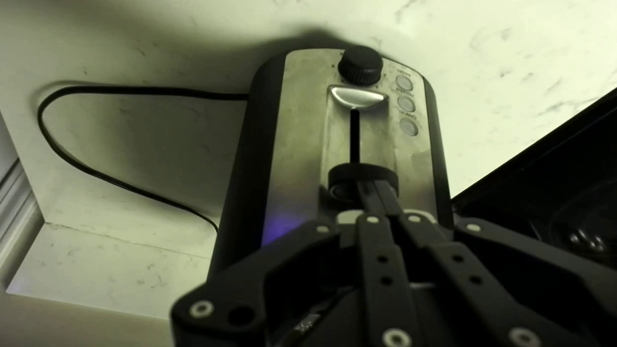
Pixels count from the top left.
1. The spot at (176, 143) farther than the spot at (436, 306) by? Answer in inches. Reply in plain English.
11.7 in behind.
2. What's the 3D distance the spot at (67, 255) to the round black dial seen at (360, 65)? Answer in inches. Reply in plain English. It may not be in the frame, in which case answer 'None'.
It comes to 22.2 in.
3. How far from the camera would you say the spot at (381, 245) is? Answer in inches. Reply in plain English.
Its depth is about 4.2 in.
